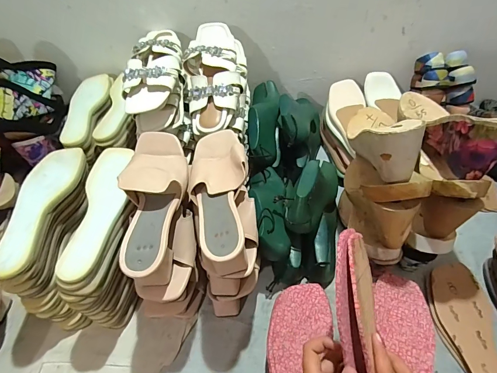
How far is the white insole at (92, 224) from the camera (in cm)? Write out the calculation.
Opposite edges: (122, 148), (74, 283)
True size ≈ 22.4 cm
Size in the image = √((122 − 74)² + (283 − 148)²) = 143 px
Focal length ≈ 320 px
Depth = focal length × true size ÷ size in the image = 320 × 22.4 ÷ 143 = 50.1 cm
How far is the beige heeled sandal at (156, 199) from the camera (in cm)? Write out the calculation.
Opposite edges: (152, 132), (152, 285)
True size ≈ 22.3 cm
Size in the image = 285 − 132 = 153 px
Depth = focal length × true size ÷ size in the image = 320 × 22.3 ÷ 153 = 46.6 cm
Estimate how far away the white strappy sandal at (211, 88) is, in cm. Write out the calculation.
Opposite edges: (213, 22), (217, 131)
True size ≈ 21.3 cm
Size in the image = √((217 − 213)² + (131 − 22)²) = 109 px
Depth = focal length × true size ÷ size in the image = 320 × 21.3 ÷ 109 = 62.5 cm
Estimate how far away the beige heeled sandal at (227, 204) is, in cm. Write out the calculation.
Opposite edges: (212, 133), (234, 277)
True size ≈ 22.3 cm
Size in the image = √((234 − 212)² + (277 − 133)²) = 146 px
Depth = focal length × true size ÷ size in the image = 320 × 22.3 ÷ 146 = 48.9 cm
